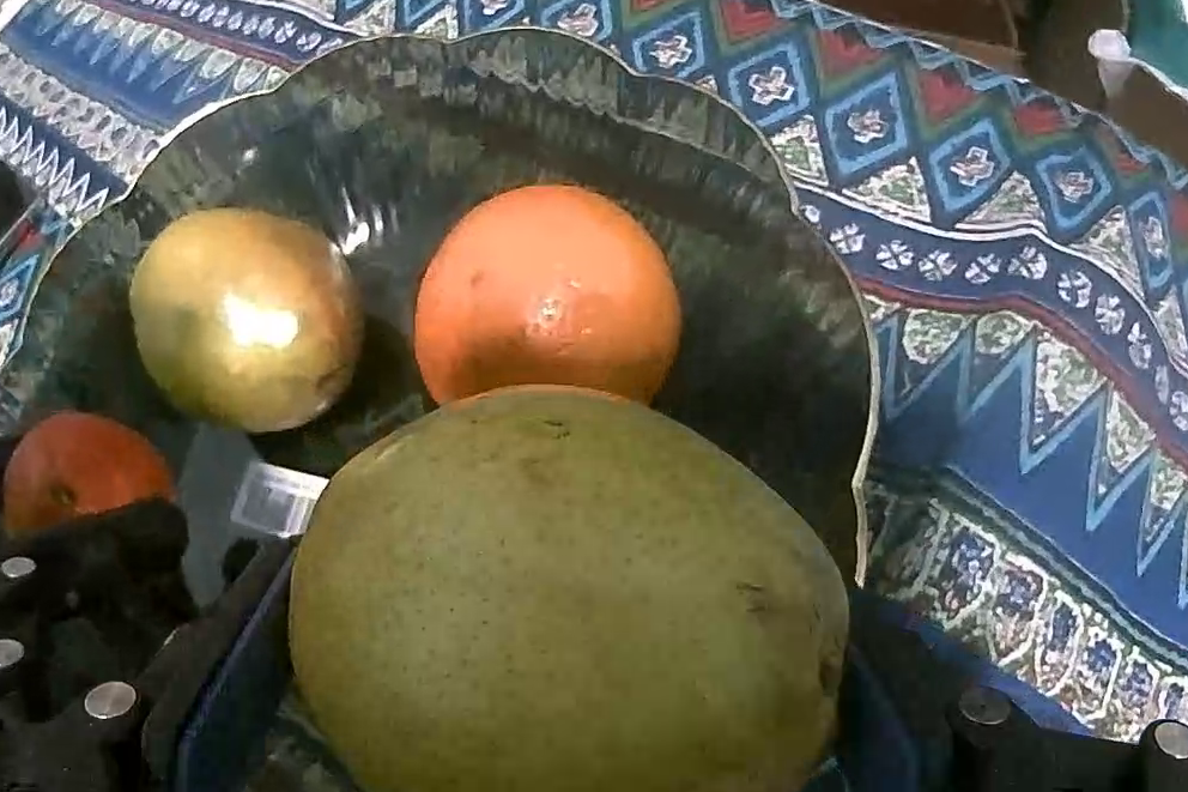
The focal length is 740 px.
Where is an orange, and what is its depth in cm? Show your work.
Position in the image: (550, 283)
Opposite edges: (418, 294), (676, 293)
Apparent size = √((676 − 418)² + (294 − 293)²) = 258 px
Actual size ≈ 5.9 cm
Distance from the camera = focal length × actual size / apparent size = 740 × 5.9 / 258 = 16.9 cm
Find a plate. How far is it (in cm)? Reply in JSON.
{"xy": [391, 137], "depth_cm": 21.5}
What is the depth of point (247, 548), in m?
0.197
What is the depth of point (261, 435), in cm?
21.1
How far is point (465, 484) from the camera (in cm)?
9.0
